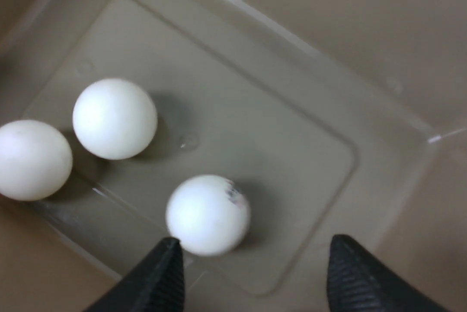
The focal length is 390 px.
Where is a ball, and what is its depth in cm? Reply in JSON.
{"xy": [27, 155], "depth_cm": 18.9}
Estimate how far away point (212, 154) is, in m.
0.229
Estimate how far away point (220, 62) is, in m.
0.236
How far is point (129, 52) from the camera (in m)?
0.235
